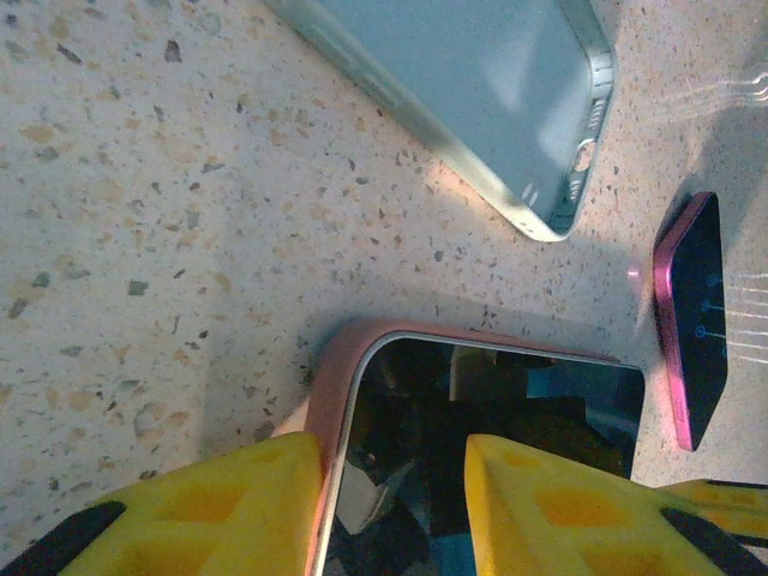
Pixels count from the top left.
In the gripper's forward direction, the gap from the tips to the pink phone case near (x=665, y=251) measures 0.137 metres.
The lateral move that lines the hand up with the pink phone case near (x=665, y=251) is 0.129 metres right.
